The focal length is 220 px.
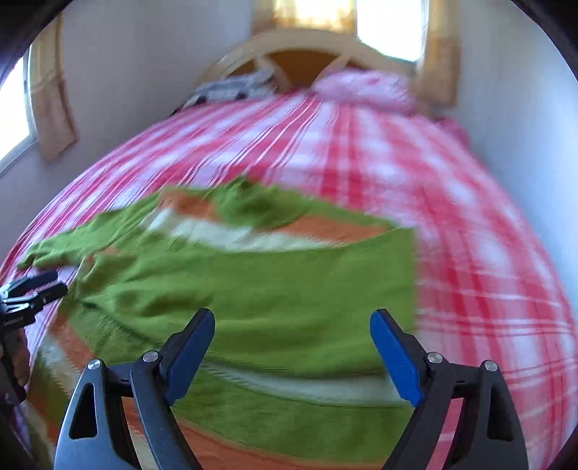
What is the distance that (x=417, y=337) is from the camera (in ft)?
0.555

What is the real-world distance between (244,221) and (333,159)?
252mm

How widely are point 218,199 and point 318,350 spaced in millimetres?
246

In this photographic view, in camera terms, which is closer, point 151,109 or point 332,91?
point 332,91

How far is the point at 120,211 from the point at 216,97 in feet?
3.908

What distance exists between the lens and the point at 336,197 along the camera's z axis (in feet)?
1.046

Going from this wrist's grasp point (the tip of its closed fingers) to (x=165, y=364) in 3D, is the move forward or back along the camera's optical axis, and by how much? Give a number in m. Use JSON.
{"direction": "back", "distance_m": 0.067}

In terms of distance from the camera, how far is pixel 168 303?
184mm

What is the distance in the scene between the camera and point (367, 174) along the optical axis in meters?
0.374

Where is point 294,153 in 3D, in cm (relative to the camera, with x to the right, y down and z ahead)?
(0.9, -20.4, 44.2)

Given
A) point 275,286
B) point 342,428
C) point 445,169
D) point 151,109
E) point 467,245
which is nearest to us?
point 342,428

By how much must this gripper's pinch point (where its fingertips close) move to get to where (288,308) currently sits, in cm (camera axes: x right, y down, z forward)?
(-0.3, 1.3, 5.0)

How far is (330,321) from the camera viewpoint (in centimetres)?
17.0

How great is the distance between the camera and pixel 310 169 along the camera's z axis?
1.259ft

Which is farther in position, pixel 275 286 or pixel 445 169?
pixel 445 169

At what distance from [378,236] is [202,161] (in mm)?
393

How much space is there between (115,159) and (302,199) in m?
0.736

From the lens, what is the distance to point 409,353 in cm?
6.9

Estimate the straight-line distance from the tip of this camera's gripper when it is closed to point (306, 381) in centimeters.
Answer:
6.2

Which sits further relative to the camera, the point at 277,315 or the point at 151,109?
the point at 151,109

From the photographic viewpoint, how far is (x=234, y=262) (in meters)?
0.226

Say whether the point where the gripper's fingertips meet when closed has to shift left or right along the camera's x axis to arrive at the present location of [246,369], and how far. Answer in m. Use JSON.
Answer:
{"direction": "left", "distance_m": 0.034}

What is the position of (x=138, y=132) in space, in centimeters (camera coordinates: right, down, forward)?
(-137.0, -104.9, 144.7)

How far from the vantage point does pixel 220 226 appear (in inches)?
10.61

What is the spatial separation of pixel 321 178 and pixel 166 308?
0.303 meters

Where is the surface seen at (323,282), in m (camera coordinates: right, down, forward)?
(0.030, 0.031, 0.202)

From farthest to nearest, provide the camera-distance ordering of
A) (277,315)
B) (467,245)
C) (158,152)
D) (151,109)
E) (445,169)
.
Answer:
(151,109) → (158,152) → (445,169) → (467,245) → (277,315)
